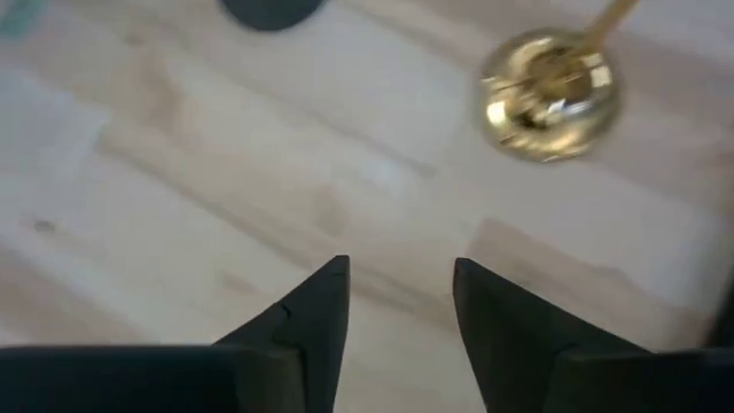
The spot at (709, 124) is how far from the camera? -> About 6.9 inches
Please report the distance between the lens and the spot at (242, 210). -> About 7.8 inches
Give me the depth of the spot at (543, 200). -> About 7.1 inches
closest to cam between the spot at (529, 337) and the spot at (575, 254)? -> The spot at (529, 337)
